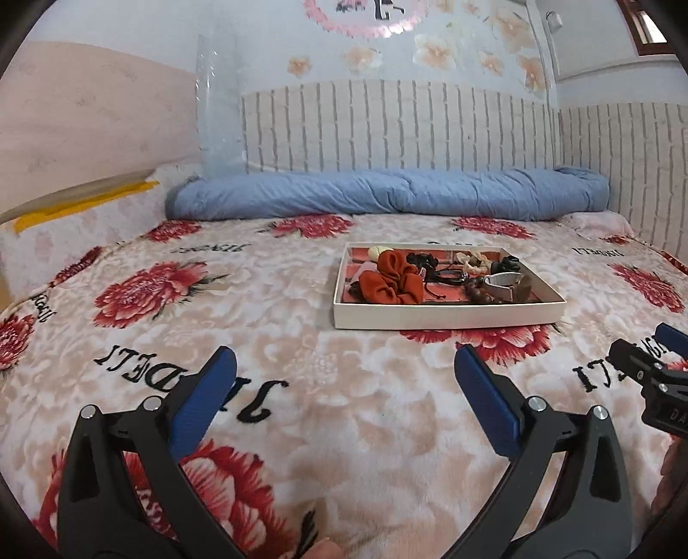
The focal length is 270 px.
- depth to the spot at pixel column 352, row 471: 14.8 cm
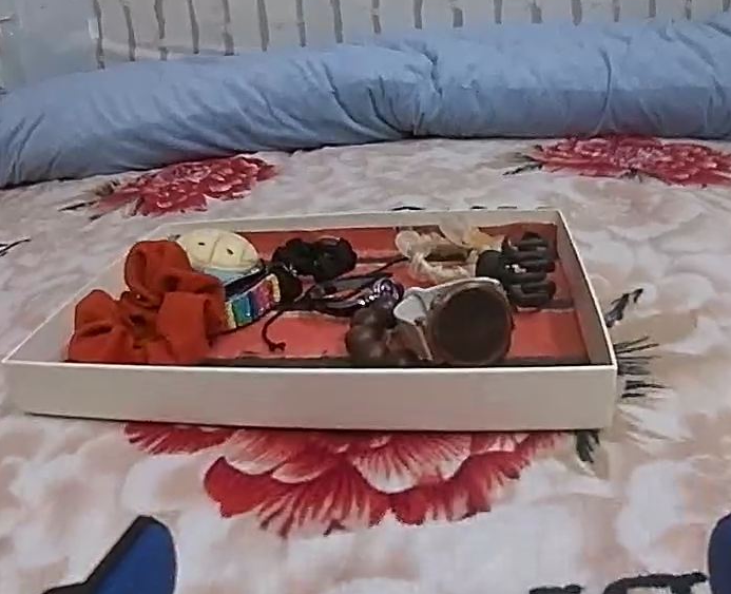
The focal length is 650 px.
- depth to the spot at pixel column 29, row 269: 59.3 cm
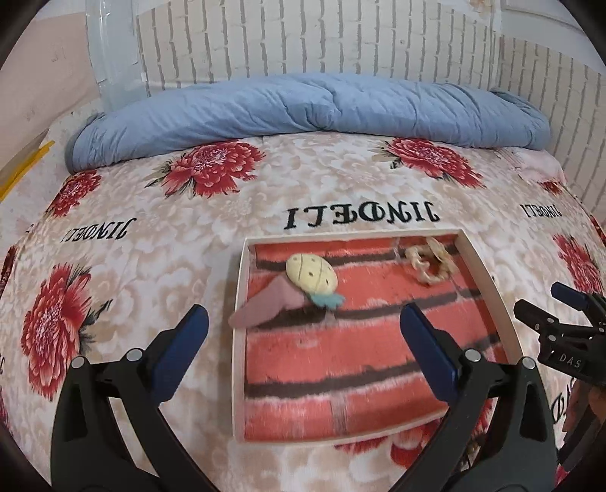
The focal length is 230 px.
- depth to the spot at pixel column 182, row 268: 29.8 cm
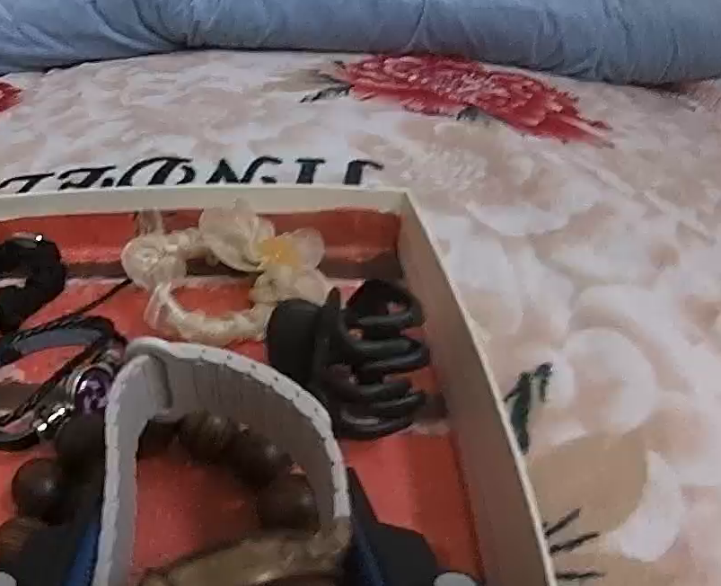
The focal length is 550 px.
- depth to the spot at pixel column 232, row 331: 19.8 cm
